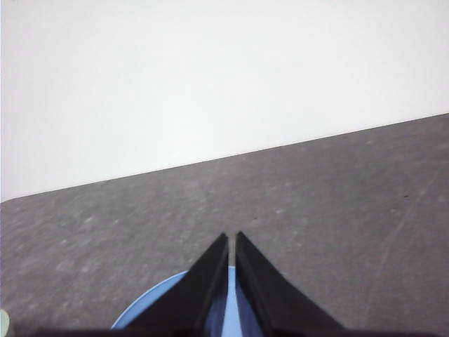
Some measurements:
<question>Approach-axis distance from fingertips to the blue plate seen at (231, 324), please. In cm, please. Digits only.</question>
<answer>15.5</answer>
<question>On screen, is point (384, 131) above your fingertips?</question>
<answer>yes</answer>
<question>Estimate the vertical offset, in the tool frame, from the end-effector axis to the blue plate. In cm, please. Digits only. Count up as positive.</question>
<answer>-21.2</answer>
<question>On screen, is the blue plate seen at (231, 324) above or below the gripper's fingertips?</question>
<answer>below</answer>
